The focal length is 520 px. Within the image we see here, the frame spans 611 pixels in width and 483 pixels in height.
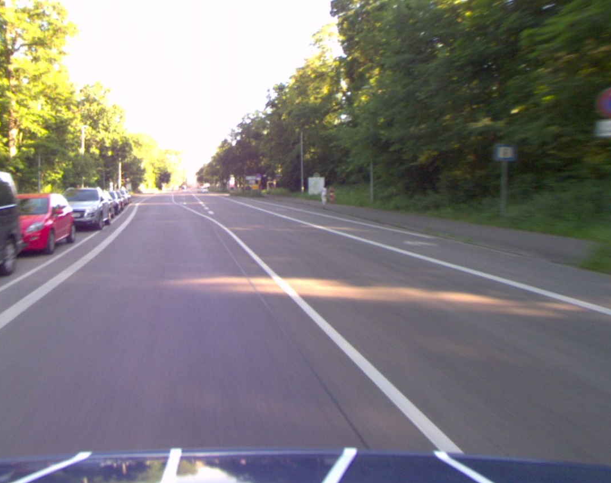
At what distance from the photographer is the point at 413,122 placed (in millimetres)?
26347

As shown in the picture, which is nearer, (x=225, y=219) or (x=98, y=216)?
(x=98, y=216)

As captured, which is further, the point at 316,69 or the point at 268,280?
the point at 316,69

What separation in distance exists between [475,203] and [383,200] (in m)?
11.2

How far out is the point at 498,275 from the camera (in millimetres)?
11283

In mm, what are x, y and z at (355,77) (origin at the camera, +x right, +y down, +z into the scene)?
(3918, -14551, 46909)

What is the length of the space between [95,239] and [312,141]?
5377cm

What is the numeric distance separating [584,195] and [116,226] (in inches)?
639

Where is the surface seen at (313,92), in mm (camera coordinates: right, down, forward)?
(480, -19403, 67472)

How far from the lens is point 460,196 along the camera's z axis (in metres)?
27.1

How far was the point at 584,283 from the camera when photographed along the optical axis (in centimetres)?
1099

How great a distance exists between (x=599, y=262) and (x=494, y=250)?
3565 mm

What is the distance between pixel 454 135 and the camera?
23.9 m

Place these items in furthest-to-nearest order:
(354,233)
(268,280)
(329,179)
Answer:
(329,179) > (354,233) > (268,280)

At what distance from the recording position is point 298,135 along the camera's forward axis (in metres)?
69.7

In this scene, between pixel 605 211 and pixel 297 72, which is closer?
pixel 605 211

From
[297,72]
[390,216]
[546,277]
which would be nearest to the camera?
[546,277]

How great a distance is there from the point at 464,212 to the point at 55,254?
19113 mm

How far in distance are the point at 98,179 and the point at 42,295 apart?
63933mm

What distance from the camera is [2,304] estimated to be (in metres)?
6.85

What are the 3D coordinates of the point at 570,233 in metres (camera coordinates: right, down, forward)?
(7.34, -0.35, 17.61)

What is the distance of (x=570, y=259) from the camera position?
1392 cm

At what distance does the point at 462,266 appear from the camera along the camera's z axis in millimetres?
12256
